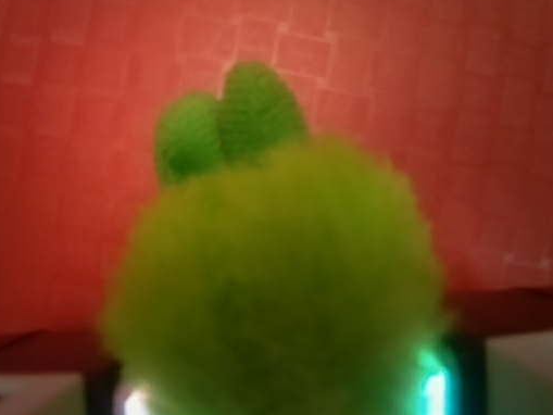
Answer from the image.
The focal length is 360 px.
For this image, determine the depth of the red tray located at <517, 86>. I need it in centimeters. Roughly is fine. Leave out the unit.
7
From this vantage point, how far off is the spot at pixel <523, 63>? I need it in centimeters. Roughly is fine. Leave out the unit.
7
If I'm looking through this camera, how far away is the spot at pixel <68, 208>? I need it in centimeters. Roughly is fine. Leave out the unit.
6
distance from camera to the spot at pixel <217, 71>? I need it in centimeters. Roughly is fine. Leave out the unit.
6
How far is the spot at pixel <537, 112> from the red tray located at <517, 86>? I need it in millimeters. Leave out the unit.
7
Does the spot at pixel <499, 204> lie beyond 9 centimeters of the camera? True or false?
False.
